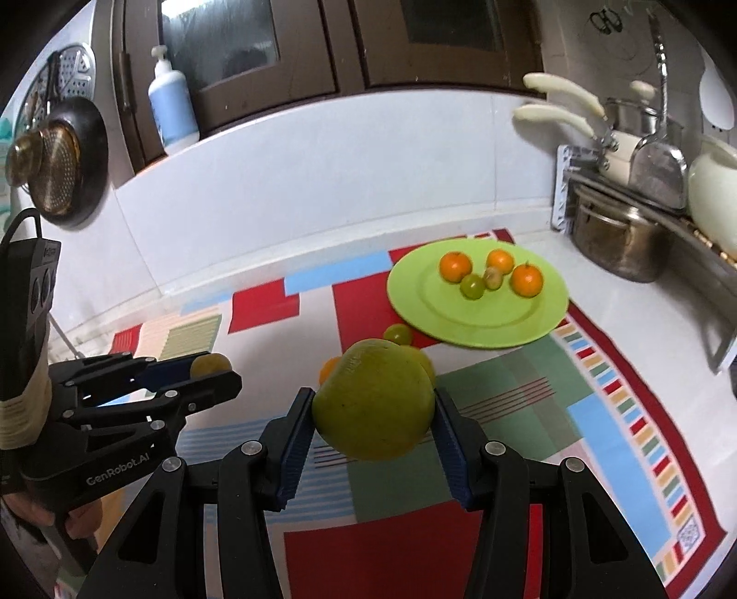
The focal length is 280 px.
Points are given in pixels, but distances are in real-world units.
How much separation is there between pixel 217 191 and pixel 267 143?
0.318 feet

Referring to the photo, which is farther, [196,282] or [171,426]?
[196,282]

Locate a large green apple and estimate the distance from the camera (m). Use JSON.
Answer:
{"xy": [374, 399], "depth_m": 0.091}

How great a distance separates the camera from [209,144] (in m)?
0.280

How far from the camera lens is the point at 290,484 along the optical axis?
7.1cm

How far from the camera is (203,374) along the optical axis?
0.145 meters

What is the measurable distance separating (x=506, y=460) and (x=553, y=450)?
6.27 inches

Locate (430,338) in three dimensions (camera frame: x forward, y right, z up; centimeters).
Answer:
(28.7, 5.9, -2.2)

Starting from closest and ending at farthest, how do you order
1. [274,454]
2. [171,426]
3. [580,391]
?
[274,454] → [171,426] → [580,391]

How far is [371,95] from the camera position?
289 millimetres

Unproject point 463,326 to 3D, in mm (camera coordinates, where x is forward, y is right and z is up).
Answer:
(277, 92, -10)

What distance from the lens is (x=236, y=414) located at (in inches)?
9.66

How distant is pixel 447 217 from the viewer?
41.3 cm

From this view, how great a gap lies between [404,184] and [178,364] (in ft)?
1.181

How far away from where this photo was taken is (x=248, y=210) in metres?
0.353

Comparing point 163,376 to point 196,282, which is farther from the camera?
point 196,282

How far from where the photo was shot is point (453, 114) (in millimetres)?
317

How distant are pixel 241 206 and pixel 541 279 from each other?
0.399 metres
